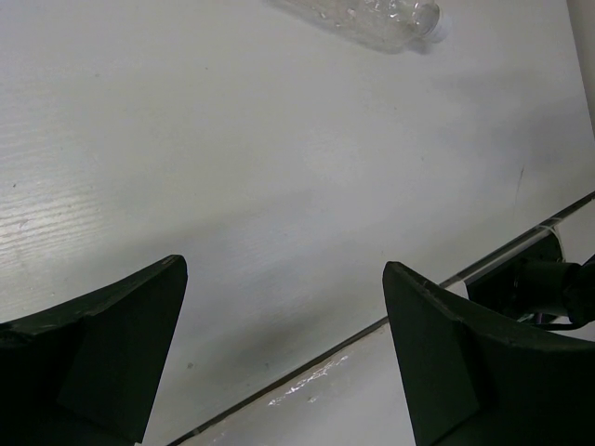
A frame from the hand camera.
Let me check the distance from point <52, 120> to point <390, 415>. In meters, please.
Between point <52, 120> and point <390, 415>, the distance is 0.373 metres.
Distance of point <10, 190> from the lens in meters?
The camera is separated from point <10, 190> by 0.221 metres.
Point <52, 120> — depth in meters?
Point <52, 120> is at a depth of 0.233 metres.
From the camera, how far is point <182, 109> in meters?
The distance from the camera to point <182, 109> is 0.273 metres.
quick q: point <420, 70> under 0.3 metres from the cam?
no
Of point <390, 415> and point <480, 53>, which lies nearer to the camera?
Between point <390, 415> and point <480, 53>, the lens is nearest to point <390, 415>.
